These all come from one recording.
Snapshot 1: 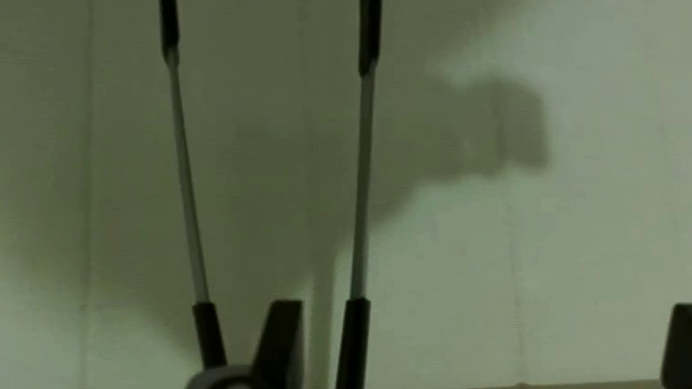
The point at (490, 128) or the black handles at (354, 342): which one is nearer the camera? The black handles at (354, 342)
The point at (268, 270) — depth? ~26.3 cm
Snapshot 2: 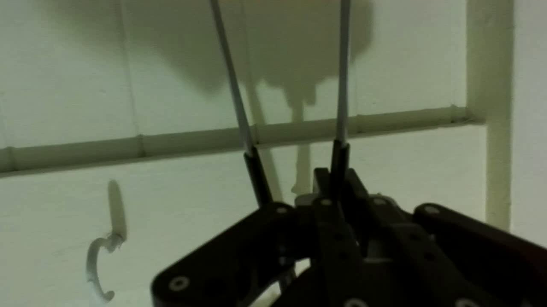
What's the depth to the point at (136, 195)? ~21.0 cm
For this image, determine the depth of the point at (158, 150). ~22.7 cm
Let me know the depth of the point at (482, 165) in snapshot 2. ~25.5 cm
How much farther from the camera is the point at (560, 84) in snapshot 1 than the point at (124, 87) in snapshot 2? 8.7 cm
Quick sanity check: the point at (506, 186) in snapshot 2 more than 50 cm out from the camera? No
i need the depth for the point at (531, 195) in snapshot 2 ~24.5 cm
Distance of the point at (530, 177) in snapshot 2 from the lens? ~24.2 cm
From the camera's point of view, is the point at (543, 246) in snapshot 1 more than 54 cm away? No
